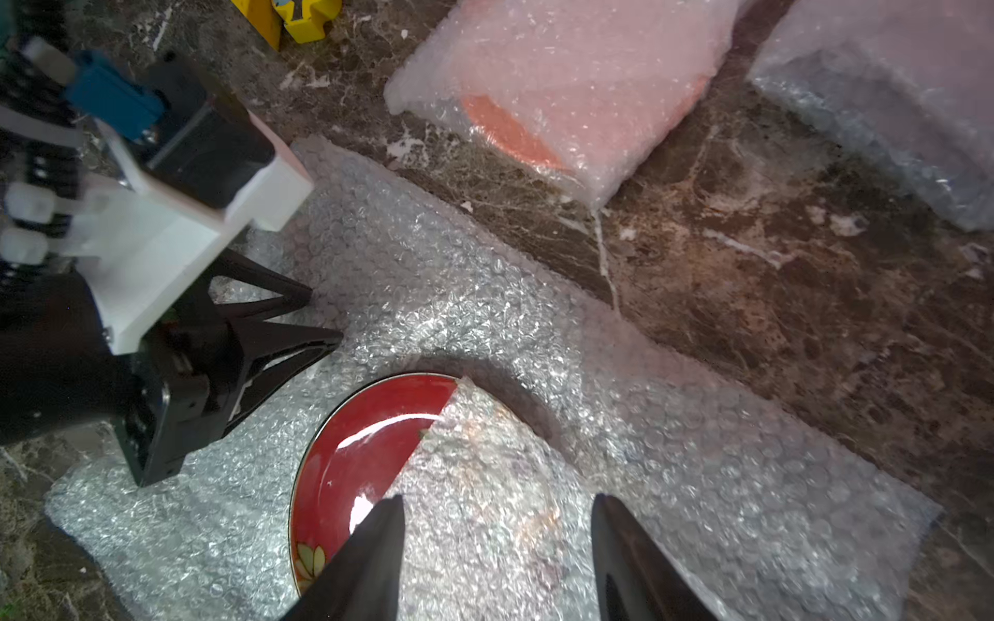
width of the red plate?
about 2.0 inches
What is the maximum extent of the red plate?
about 4.6 inches
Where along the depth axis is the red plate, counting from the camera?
about 8.1 inches
